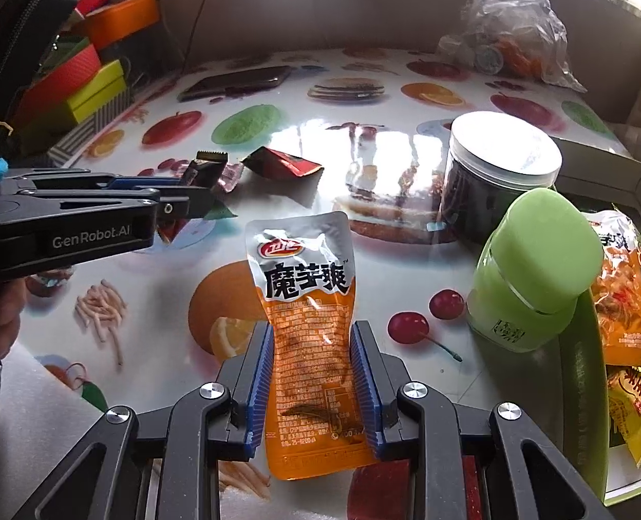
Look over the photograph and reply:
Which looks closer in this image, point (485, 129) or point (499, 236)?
point (499, 236)

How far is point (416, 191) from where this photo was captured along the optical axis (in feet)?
0.688

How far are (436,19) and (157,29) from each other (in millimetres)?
577

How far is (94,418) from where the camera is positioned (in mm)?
126

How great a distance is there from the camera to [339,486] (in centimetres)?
10.6

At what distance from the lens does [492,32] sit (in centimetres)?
31.5

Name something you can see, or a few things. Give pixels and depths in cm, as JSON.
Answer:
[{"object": "orange pouch", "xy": [308, 336], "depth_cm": 12.7}, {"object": "green jar", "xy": [534, 279], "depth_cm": 9.5}]

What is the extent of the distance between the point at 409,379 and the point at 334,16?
599 mm

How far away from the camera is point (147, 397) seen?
0.453 ft

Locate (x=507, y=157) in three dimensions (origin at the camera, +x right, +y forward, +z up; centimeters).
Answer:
(9.6, 13.4, 5.1)

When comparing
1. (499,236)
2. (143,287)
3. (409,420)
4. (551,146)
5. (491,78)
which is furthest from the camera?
(491,78)

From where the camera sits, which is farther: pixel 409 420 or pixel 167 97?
pixel 167 97

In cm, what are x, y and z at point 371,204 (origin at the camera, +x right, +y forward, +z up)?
(3.4, 20.5, 3.6)

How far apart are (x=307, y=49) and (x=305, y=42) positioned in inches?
0.91

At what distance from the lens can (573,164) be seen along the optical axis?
18.3 cm

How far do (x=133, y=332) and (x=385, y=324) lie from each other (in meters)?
0.145

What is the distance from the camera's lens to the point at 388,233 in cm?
18.9

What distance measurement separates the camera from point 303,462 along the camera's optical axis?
0.095 meters
